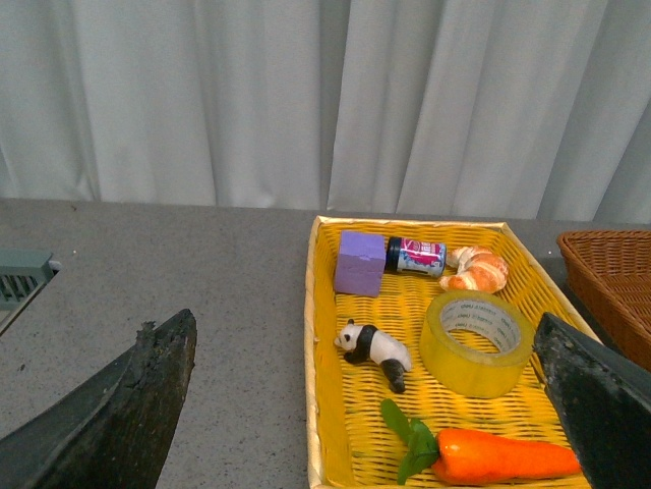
- After rotating this photo by 180 degrees, is the purple block at (362, 254) to the right or left of the tape?
- right
- Hooking the tape and towing it rightward across the picture would take it which way, toward the centre or away from the centre?
- away from the centre
- If the photo is revealed on screen with an upward wipe, which of the purple block at (362, 254) or the tape shows up first?
- the tape
